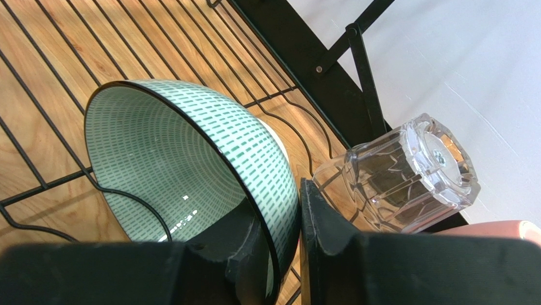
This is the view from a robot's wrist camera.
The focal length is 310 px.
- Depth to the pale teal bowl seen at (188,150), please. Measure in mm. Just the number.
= 162
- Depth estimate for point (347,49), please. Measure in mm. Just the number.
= 263
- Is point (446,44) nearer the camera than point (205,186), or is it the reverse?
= point (205,186)
